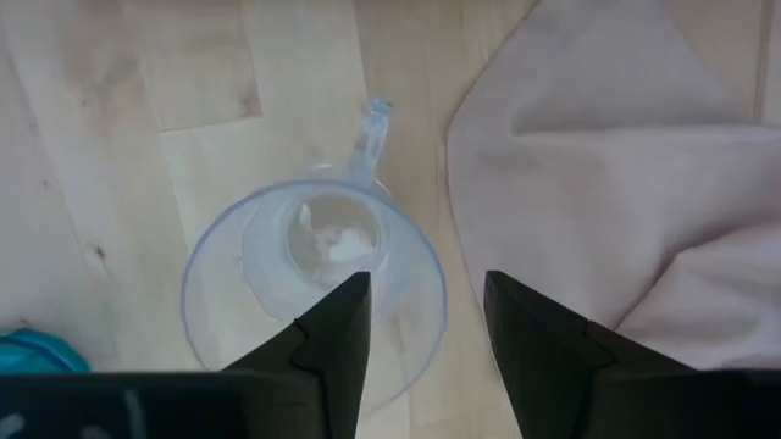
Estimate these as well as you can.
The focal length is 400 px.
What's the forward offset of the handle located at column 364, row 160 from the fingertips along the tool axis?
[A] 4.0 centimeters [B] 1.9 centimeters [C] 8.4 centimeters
[C] 8.4 centimeters

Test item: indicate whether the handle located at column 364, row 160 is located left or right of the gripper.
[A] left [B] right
[A] left

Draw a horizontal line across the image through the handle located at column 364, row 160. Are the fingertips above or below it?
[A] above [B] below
[B] below

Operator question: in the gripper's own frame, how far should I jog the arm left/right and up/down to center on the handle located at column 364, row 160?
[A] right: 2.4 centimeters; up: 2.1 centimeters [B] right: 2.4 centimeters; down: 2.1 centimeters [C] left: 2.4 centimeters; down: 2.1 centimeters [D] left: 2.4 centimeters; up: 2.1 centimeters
[D] left: 2.4 centimeters; up: 2.1 centimeters

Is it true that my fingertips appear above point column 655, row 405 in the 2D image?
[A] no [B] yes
[B] yes

